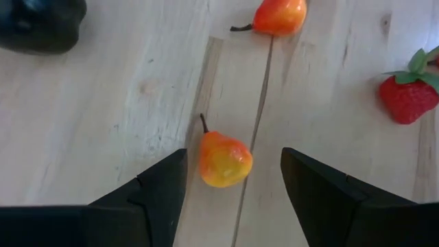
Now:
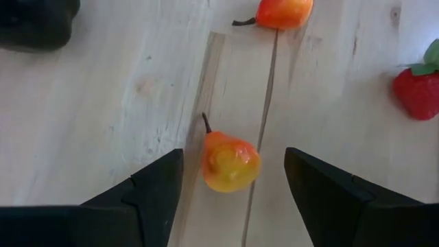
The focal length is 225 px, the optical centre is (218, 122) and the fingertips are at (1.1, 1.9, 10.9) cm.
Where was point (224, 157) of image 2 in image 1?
[220, 156]
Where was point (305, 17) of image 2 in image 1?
[299, 25]
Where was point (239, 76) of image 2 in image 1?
[236, 79]
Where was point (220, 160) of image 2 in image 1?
[216, 159]
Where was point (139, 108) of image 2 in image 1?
[142, 107]
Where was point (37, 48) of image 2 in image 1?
[46, 52]
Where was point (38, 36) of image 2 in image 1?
[48, 42]
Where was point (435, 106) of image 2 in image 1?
[415, 112]
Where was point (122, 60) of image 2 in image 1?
[126, 63]
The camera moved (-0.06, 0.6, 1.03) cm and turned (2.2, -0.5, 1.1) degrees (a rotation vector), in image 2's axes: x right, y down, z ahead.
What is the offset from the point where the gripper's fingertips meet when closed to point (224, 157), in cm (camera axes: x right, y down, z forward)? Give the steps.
In image 1: (220, 156)
Lens distortion: small
Without the rotation = (220, 156) rotated by (-2.2, 0.5, -1.1) degrees = (223, 165)
Parallax in y = 165 - 157 = 8 px, too small to triangulate
Depth: about 11.2 cm
Right of the camera = (x - centre x) * depth / focal length = (224 - 218) * 11.2 / 225 = 0.3 cm
Down from the camera = (y - centre y) * depth / focal length = (157 - 122) * 11.2 / 225 = 1.7 cm
From the fingertips = (right, down, depth) - fingertips = (0.3, 1.7, 11.2) - (1.1, 1.9, 10.9) = (-0.8, -0.2, 0.3) cm
Between the fingers? yes
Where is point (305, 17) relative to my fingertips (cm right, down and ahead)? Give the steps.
In image 1: (299, 25)
Lens distortion: small
Without the rotation = (299, 25) rotated by (-2.2, 0.5, -1.1) degrees = (298, 33)
Parallax in y = 33 - 17 = 16 px
Pixels from centre = 33 - 122 = -89 px
Depth = (focal length * move down - pixels from centre * move ahead) / parallax = (225 * 0.6 - (-89) * 1.03) / 16 = (135 - (-91.67)) / 16 = 226.67 / 16 = 14.2 cm
Right of the camera = (x - centre x) * depth / focal length = (305 - 218) * 14.2 / 225 = 5.5 cm
Down from the camera = (y - centre y) * depth / focal length = (17 - 122) * 14.2 / 225 = -6.6 cm
From the fingertips = (right, down, depth) - fingertips = (5.5, -6.6, 14.2) - (1.1, 1.9, 10.9) = (4.4, -8.5, 3.3) cm
Between the fingers? no
